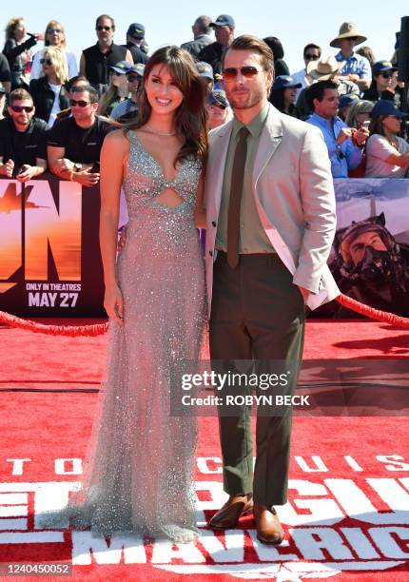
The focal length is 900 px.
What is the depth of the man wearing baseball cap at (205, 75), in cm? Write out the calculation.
Edge pixels: (200, 61), (210, 91)
Actual span ≈ 28.1 cm
Span in the image = sqrt((210 - 200)^2 + (91 - 61)^2) = 32 px
Depth = focal length * actual span / span in the image = 900 * 28.1 / 32 = 790.3 cm
